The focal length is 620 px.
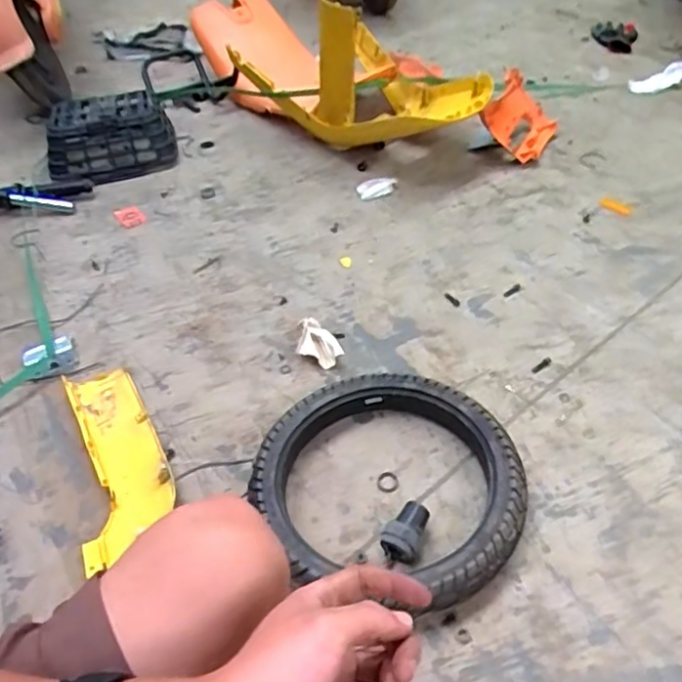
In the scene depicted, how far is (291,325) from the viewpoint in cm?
111.1

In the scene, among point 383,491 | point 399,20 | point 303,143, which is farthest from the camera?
point 399,20

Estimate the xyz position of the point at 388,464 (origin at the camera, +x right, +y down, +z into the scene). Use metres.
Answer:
(0.070, 0.183, 0.916)

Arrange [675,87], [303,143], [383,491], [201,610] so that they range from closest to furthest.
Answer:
[201,610] → [383,491] → [303,143] → [675,87]

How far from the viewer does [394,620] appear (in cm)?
33.9

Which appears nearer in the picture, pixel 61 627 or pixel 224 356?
pixel 61 627

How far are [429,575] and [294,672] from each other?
18.75 inches

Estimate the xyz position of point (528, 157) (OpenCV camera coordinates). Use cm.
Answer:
(44.0, -43.1, 145.5)

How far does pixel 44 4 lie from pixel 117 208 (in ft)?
1.78

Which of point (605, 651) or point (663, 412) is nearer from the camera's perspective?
point (605, 651)

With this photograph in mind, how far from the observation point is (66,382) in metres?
1.02

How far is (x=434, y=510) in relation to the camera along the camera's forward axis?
863 mm

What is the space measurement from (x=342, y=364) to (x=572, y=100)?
1072 millimetres

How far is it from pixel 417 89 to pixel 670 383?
1.00m

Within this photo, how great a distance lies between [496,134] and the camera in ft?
4.73

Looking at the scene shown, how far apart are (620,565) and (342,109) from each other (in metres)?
1.12

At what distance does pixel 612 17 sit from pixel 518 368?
158.1 centimetres

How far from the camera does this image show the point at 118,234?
1279 millimetres

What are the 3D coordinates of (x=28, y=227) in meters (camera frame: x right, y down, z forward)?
(-0.666, -0.243, 1.322)

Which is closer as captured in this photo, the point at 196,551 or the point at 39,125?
the point at 196,551

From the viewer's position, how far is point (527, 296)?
114.1cm

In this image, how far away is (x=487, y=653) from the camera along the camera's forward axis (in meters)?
0.73

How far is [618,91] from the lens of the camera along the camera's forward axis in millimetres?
1661
